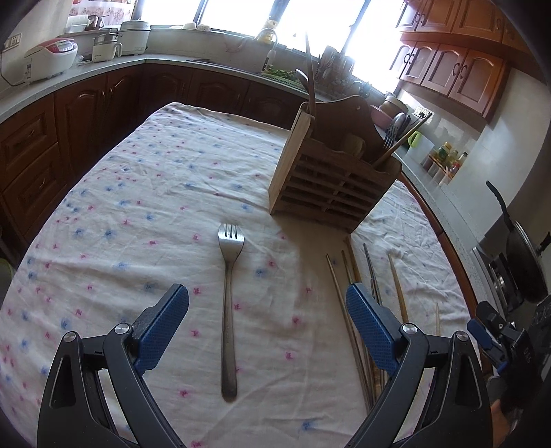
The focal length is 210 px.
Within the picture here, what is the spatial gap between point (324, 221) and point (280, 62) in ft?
5.228

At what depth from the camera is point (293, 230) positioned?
0.279m

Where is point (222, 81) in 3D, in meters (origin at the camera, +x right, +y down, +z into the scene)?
(-0.244, -0.833, 1.007)

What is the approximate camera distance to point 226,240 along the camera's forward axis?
215 millimetres

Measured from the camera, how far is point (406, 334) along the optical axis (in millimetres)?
62

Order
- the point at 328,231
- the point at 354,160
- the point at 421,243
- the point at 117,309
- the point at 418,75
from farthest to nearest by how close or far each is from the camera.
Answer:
the point at 418,75
the point at 421,243
the point at 328,231
the point at 354,160
the point at 117,309

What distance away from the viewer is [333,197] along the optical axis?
26.8 centimetres

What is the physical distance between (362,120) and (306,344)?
0.285 metres

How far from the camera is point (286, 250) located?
9.83 inches

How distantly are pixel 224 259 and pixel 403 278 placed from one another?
0.941 feet

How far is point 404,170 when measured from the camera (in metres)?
0.698

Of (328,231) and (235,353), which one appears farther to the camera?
(328,231)

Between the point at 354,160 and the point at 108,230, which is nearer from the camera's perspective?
the point at 108,230

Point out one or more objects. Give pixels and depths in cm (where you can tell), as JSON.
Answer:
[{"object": "rice cooker", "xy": [48, 58]}, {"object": "wooden utensil holder", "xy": [331, 182], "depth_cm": 25.2}, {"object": "steel fork", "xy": [229, 303], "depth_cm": 18.3}, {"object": "pan", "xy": [523, 255]}, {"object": "flowered tablecloth", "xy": [144, 221], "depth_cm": 20.8}]

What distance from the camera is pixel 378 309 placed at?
0.083 metres

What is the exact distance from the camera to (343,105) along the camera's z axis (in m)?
0.236

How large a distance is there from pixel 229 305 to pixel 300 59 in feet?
5.795

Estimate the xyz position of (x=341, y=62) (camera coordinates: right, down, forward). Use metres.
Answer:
(0.555, -1.183, 1.130)
